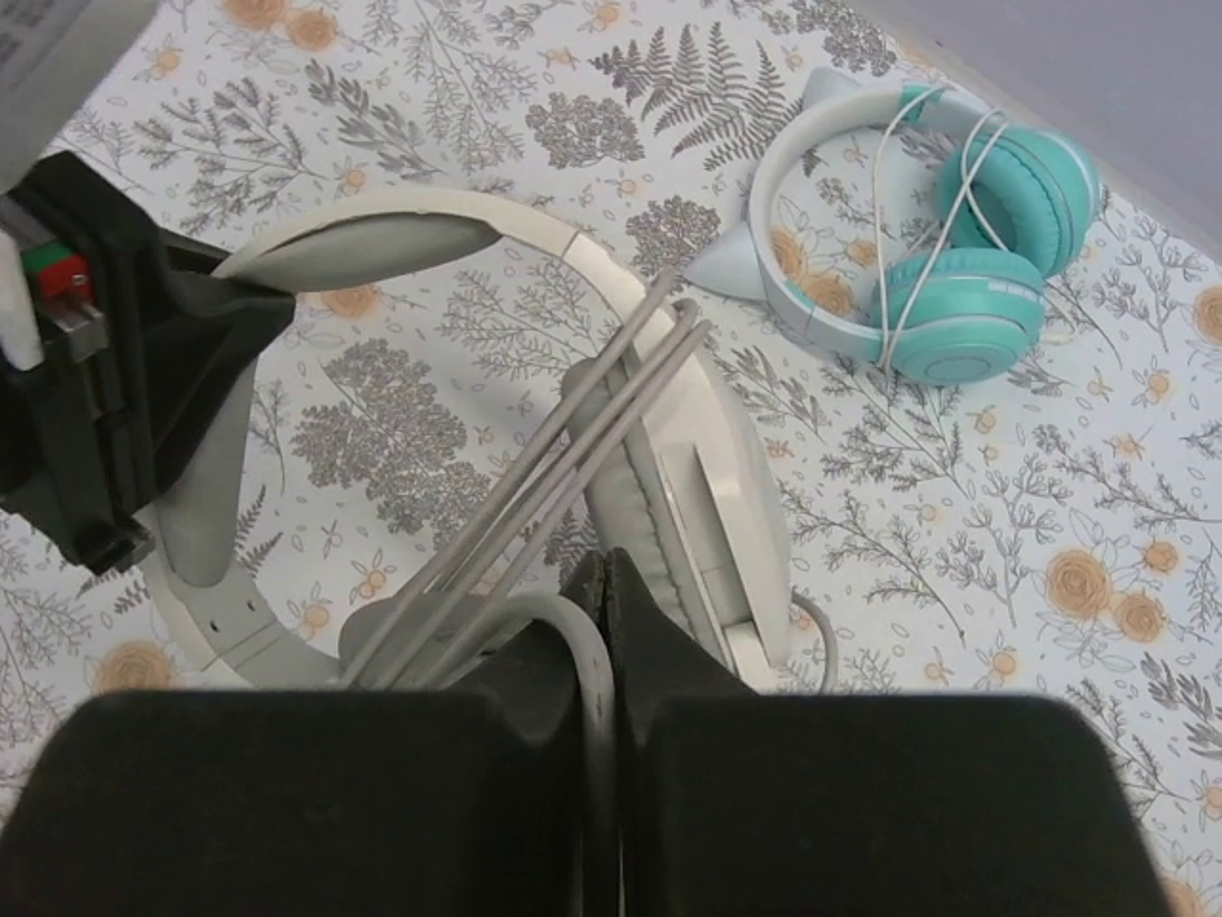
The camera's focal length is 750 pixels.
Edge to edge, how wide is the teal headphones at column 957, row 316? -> 6.6 in.
